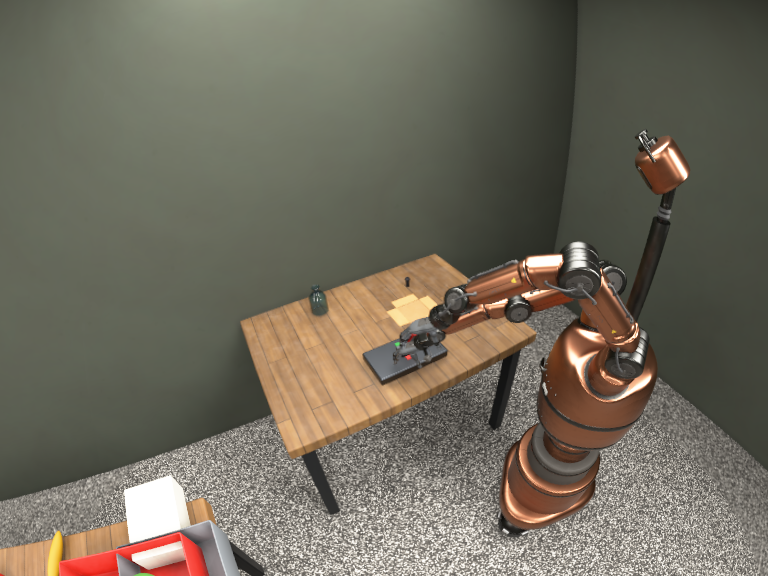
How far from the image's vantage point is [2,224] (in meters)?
1.041

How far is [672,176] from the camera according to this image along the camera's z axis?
680 millimetres

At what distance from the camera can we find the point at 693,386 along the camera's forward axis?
1987 mm

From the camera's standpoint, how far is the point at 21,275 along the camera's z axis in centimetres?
117.8

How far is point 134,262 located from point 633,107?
112.32 inches

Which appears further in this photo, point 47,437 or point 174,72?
point 47,437

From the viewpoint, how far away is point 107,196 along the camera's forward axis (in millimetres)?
1271

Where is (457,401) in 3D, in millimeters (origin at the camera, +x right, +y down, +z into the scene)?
(465, 718, 2337)

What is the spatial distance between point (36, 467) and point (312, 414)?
2.106 metres

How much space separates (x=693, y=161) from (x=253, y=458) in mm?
3112

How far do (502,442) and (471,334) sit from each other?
2.713 feet

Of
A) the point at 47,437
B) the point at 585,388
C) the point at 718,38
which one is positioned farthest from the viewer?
the point at 47,437

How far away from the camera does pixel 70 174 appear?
44.92 inches

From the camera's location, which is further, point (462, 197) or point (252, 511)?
point (462, 197)

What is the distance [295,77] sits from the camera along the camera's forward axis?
142.4 centimetres

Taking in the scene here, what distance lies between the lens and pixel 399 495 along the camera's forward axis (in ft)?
6.040

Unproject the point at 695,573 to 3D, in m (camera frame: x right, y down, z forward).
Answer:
(1.623, 1.488, 1.131)

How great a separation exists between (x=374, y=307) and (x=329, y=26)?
134.0 cm

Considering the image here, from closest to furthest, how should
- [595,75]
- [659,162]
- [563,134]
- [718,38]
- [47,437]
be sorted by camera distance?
[659,162] < [718,38] < [47,437] < [595,75] < [563,134]

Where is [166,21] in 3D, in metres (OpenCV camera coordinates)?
(-0.825, -1.010, 1.051)

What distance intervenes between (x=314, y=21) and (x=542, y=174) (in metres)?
1.798

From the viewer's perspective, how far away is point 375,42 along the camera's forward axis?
1.491 meters
